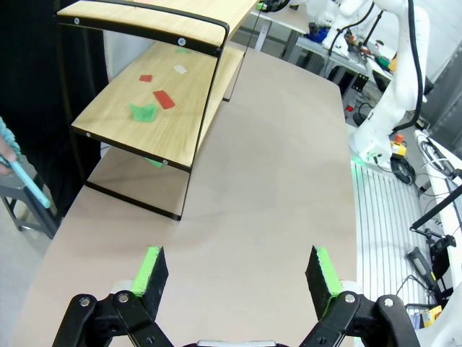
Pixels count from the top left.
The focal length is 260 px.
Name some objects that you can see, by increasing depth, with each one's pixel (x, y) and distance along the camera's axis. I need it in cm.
- wooden shelf: [233, 13]; 28.3 cm
- green paper piece: [147, 113]; 38.6 cm
- red paper piece: [162, 97]; 42.2 cm
- wooden shelf: [186, 77]; 47.6 cm
- white paper piece: [180, 69]; 48.7 cm
- gray stool: [12, 189]; 84.7 cm
- black curtain: [442, 109]; 264.5 cm

